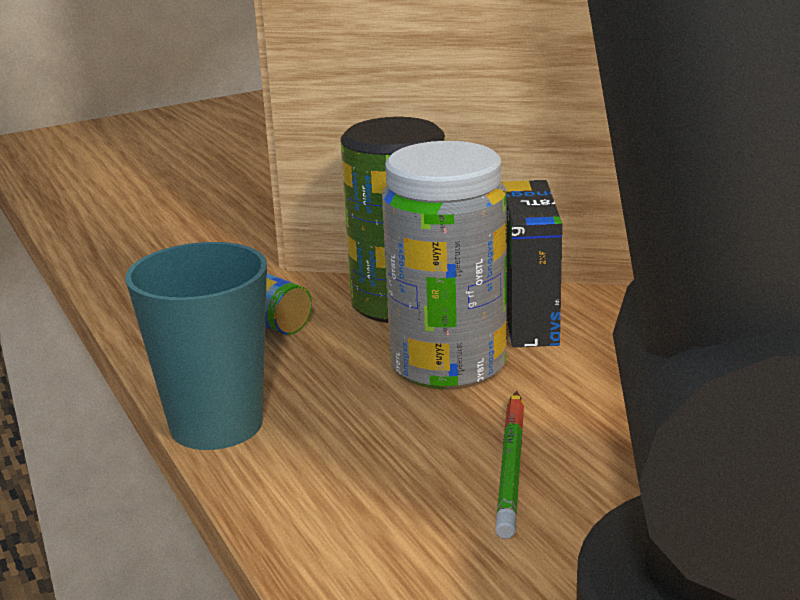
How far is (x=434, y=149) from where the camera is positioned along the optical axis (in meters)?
0.666

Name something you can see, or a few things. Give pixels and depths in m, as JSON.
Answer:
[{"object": "pencil", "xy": [510, 468], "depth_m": 0.593}, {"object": "box", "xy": [533, 264], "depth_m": 0.702}]

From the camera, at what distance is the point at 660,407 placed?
1.289 feet

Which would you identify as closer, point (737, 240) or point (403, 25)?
point (737, 240)

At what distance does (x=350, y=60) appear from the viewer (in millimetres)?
769

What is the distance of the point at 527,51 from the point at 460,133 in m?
0.071

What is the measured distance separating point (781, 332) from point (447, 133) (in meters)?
0.423

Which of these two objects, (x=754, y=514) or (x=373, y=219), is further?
(x=373, y=219)

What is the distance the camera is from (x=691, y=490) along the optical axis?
39.5 cm

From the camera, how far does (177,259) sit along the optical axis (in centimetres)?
64.7

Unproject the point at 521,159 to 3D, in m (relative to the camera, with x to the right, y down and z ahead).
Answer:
(0.081, -0.093, 0.776)

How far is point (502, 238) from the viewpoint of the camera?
25.90 inches

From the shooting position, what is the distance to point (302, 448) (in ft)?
2.079

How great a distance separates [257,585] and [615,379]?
25.9cm

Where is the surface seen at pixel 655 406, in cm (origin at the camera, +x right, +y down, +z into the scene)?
(8.7, 3.6, 39.6)

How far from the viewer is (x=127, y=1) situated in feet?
3.895

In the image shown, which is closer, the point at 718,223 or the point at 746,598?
the point at 718,223

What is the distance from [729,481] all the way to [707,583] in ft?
0.143
